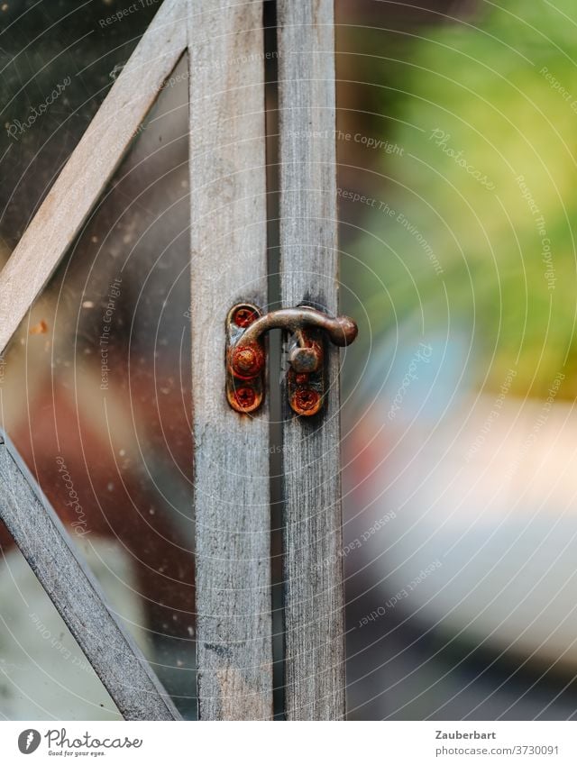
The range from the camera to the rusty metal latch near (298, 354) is 0.25 m.
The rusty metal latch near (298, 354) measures 0.03 m across.
